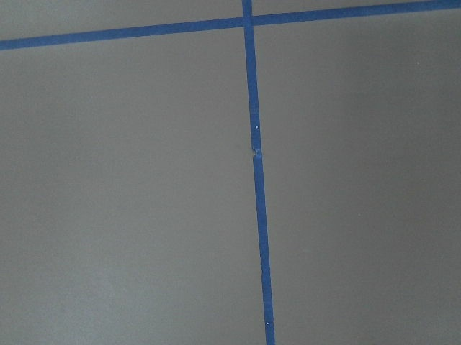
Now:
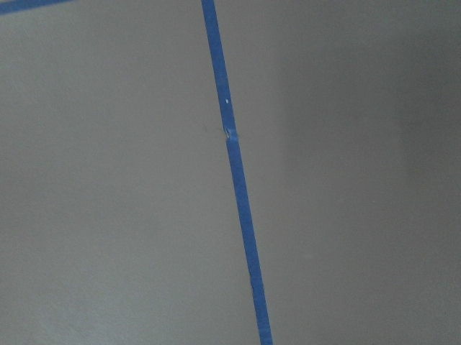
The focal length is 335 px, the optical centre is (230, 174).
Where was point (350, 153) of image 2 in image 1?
[347, 176]
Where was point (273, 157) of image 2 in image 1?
[288, 174]
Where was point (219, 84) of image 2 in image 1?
[252, 113]
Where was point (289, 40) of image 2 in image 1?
[310, 84]
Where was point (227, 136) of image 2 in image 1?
[254, 154]
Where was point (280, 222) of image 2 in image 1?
[288, 224]
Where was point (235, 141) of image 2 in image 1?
[259, 159]
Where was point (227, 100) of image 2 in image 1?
[256, 126]
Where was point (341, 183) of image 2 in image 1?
[338, 198]
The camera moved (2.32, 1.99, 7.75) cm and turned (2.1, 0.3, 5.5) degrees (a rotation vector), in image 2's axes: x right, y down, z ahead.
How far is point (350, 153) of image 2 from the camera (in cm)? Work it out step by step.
Same point in image 1: (347, 176)
Lens distortion: small
Without the rotation = (347, 176) rotated by (-2.1, -0.3, -5.5) degrees = (345, 177)
Shift in y = 177 - 153 = 24 px
Pixels from centre = 177 - 174 = 3 px
Depth = (focal length * move down - pixels from centre * move ahead) / shift = (335 * 1.99 - 3 * 7.75) / 24 = (666.65 - 23.25) / 24 = 643.4 / 24 = 26.8 cm
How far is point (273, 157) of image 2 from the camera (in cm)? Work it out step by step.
Same point in image 1: (288, 174)
Lens distortion: small
Without the rotation = (288, 174) rotated by (-2.1, -0.3, -5.5) degrees = (287, 181)
Shift in y = 181 - 157 = 24 px
Pixels from centre = 181 - 174 = 7 px
Depth = (focal length * move down - pixels from centre * move ahead) / shift = (335 * 1.99 - 7 * 7.75) / 24 = (666.65 - 54.25) / 24 = 612.4 / 24 = 25.5 cm
